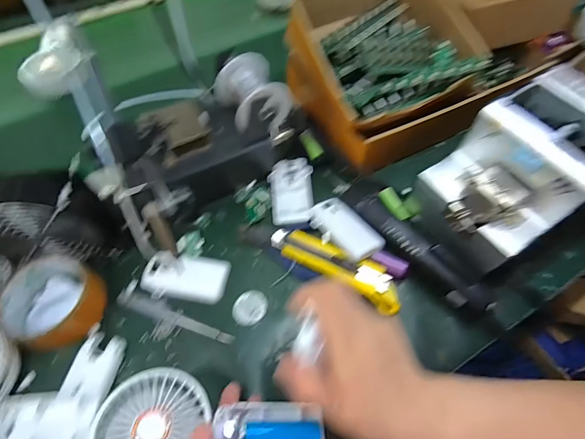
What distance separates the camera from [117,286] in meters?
0.39

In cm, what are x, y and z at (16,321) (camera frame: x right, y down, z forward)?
(-28.4, 10.4, 34.9)

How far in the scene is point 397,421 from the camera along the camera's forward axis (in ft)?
0.81

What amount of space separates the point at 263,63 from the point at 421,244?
275 mm

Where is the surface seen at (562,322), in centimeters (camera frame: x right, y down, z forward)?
(50.9, 19.4, 66.1)

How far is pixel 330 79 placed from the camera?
42.2cm

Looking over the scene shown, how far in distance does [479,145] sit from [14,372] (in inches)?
20.68

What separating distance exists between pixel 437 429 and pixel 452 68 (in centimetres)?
38.4

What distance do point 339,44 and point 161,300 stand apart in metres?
0.38

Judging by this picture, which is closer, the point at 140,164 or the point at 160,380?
the point at 160,380

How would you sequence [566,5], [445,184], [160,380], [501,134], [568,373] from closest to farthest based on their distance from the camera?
[160,380], [501,134], [445,184], [566,5], [568,373]

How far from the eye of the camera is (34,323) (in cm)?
36.3

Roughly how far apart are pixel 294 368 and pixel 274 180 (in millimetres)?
262

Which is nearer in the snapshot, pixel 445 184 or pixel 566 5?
pixel 445 184

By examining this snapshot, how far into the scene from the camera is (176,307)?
0.38 meters

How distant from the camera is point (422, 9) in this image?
482mm

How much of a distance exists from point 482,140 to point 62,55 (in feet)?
2.10

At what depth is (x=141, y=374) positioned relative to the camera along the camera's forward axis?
29.0 cm

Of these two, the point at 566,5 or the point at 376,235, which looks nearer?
the point at 376,235

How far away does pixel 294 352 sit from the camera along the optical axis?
9.67 inches

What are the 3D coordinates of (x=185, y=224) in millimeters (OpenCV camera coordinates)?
(-125, 6, 396)

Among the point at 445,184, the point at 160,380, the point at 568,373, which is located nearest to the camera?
the point at 160,380

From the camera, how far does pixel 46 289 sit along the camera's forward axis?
378 mm
